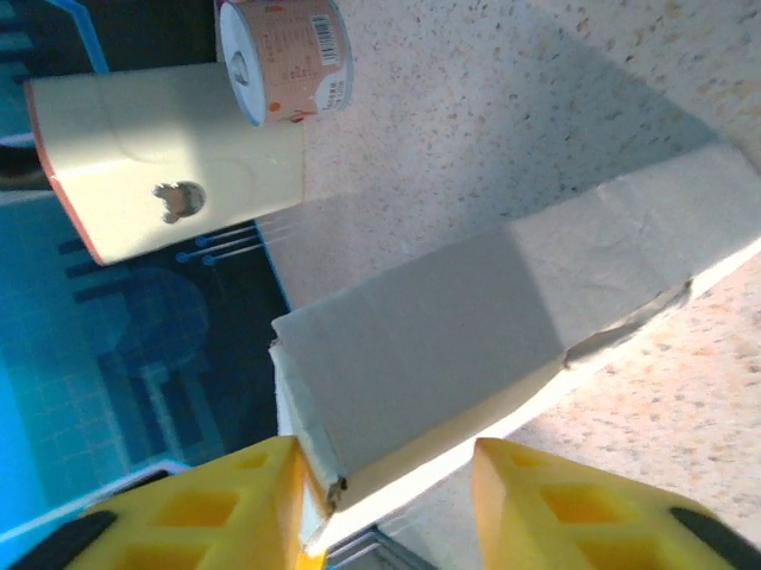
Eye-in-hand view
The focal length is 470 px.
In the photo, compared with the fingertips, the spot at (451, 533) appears lower.
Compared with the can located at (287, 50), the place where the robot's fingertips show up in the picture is lower.
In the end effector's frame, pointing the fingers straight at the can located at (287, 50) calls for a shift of 0.06 m left and 0.08 m up.
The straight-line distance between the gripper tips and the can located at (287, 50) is 0.26 m.
